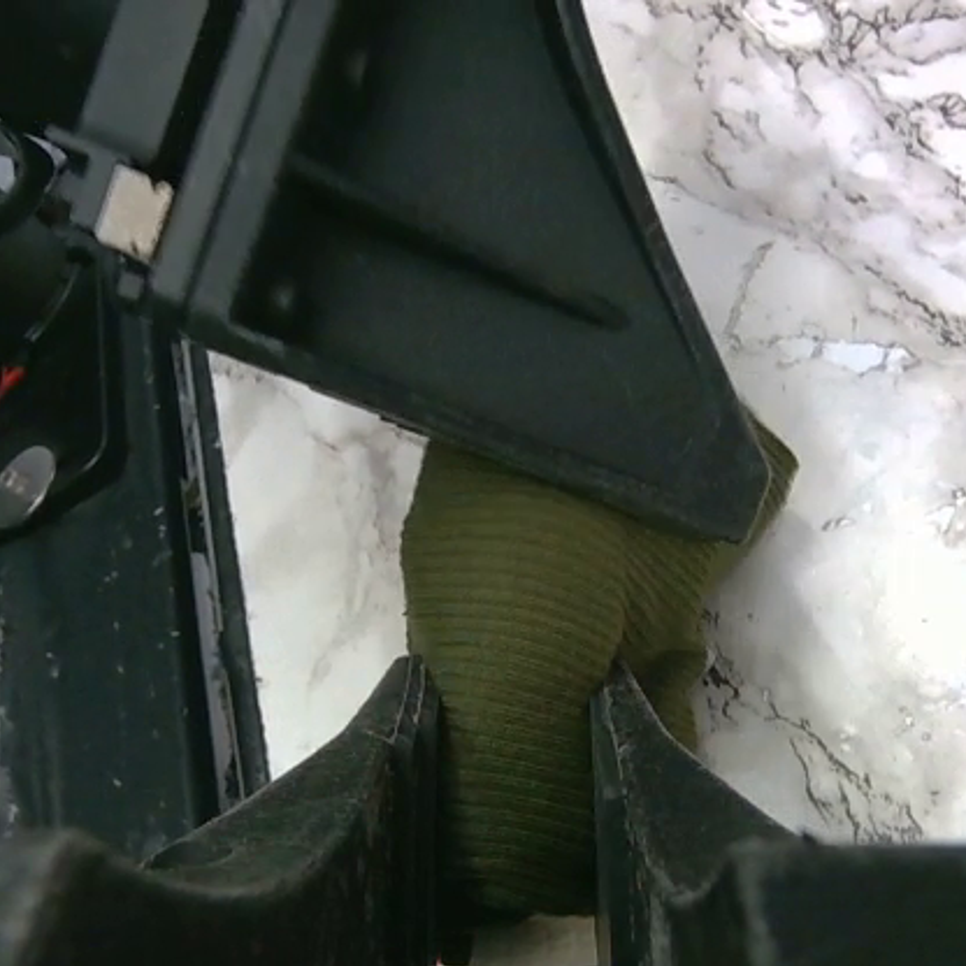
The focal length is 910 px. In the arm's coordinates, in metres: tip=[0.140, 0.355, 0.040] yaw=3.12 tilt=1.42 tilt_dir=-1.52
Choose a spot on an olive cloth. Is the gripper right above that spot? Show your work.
Olive cloth: pixel (535, 586)
Where the gripper would land: (524, 683)
Offset right in the picture: about 0.013 m
Offset up in the picture: about 0.003 m
Picture right, in the arm's axes = (cos(yaw), sin(yaw)) = (cos(3.12), sin(3.12)) = (-1.000, 0.022)
Picture up, in the arm's axes = (-sin(yaw), cos(yaw)) = (-0.022, -1.000)
Move = offset right * picture right + offset up * picture up = 0.013 * (-1.000, 0.022) + 0.003 * (-0.022, -1.000) = (-0.013, -0.003) m
Target = tip + move = (0.140, 0.355) + (-0.013, -0.003) = (0.127, 0.352) m
Length of the move = sqrt((-0.013)^2 + (-0.003)^2) = 0.013 m
Lined up (within 0.02 m)? 0.013 < 0.02, so yes
